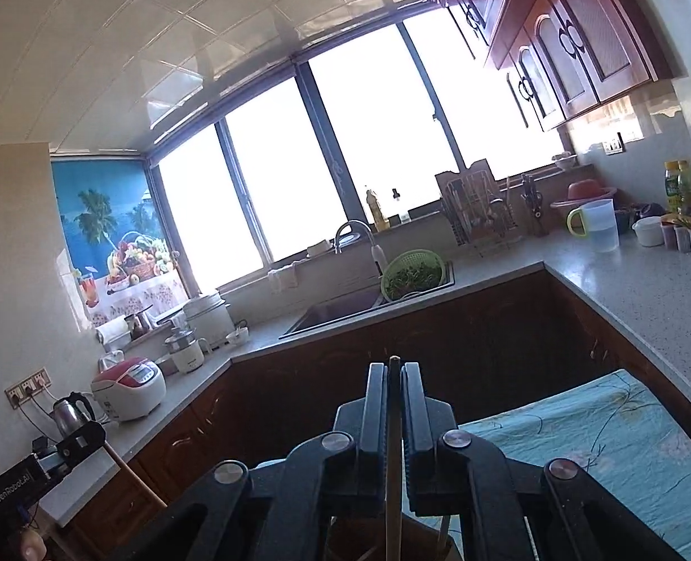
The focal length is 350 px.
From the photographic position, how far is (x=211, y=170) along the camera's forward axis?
2.19 meters

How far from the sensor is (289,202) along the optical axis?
211.1 centimetres

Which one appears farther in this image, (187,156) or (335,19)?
(187,156)

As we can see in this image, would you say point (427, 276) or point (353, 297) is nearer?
point (427, 276)

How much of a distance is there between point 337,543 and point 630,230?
1.34 meters

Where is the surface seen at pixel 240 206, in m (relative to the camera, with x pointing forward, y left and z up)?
(2.190, 0.702, 0.480)

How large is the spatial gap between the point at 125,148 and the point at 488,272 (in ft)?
8.26

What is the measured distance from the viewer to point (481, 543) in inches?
1.72

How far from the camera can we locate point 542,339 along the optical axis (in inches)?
46.52

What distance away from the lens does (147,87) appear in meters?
1.47

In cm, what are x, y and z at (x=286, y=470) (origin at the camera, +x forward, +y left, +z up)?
(6.8, 1.4, -4.2)

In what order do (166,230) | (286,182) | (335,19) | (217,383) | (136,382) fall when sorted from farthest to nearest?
1. (166,230)
2. (286,182)
3. (335,19)
4. (217,383)
5. (136,382)

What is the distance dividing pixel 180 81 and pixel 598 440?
2292 mm

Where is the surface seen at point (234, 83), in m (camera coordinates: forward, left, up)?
(1.943, 0.768, 1.287)

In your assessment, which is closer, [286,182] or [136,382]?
[136,382]

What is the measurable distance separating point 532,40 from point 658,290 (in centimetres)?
99.5

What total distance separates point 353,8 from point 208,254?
184.7 centimetres

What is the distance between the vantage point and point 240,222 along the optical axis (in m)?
2.22

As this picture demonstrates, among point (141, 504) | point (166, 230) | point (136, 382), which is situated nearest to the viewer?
point (141, 504)

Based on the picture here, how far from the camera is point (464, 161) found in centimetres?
176.9

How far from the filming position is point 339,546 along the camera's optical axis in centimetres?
28.7

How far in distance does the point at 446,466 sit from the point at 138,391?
139.1 cm

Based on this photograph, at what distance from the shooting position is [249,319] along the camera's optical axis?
7.046ft
